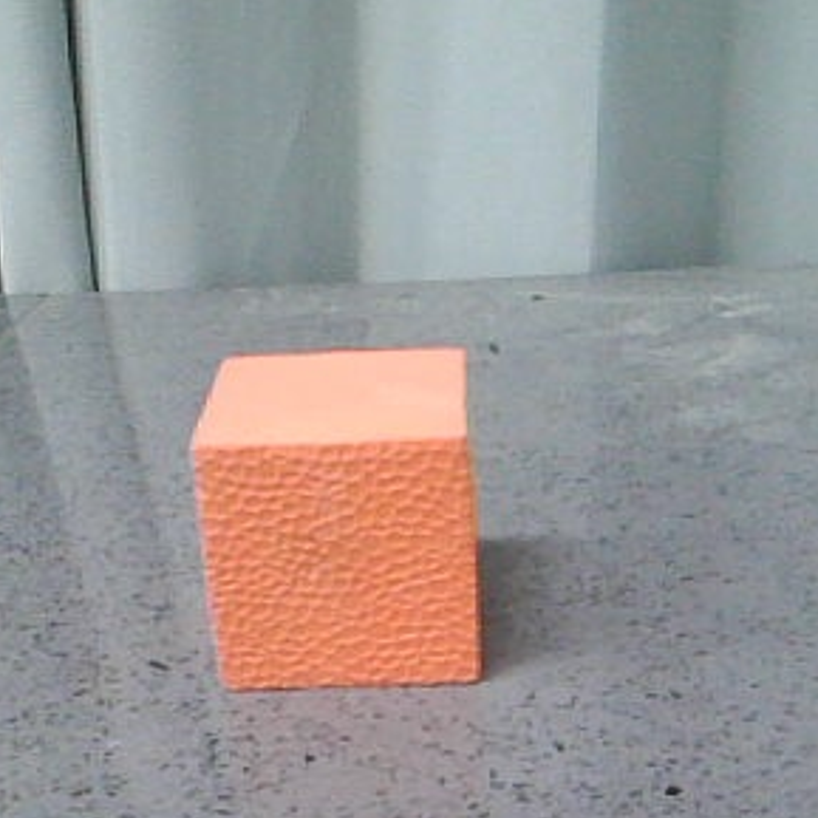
I'm wondering whether the orange cube is less wide than 10 cm. Write 1 for yes and 0 for no.
1
The orange cube — how long is it, in centimeters? Round it. Leave out the unit.
8
